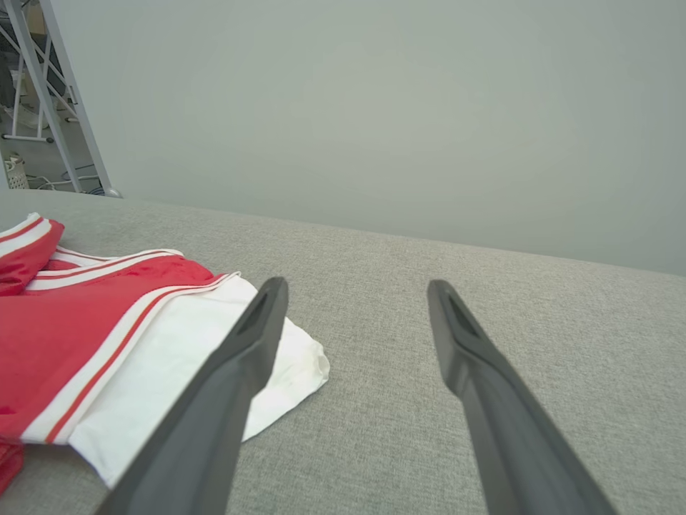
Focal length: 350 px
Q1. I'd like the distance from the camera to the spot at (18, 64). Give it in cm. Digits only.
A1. 201.6

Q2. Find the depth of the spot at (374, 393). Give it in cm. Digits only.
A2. 21.2

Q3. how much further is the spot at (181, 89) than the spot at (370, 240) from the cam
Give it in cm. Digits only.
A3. 22.4

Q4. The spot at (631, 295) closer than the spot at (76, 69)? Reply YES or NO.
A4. YES

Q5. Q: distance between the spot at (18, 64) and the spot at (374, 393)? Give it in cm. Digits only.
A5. 295.1

